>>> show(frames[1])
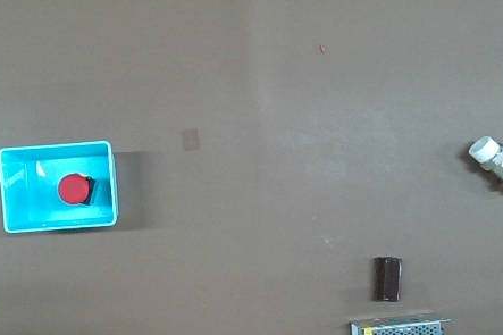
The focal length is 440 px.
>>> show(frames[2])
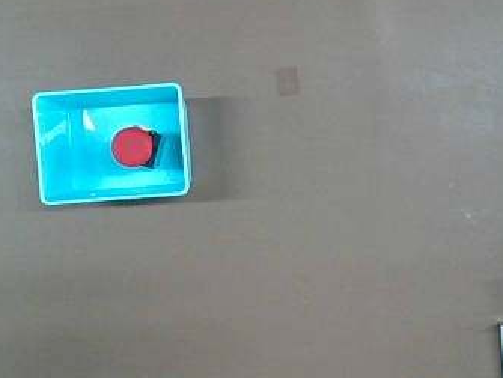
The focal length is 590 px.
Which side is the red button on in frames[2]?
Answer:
left
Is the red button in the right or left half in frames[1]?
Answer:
left
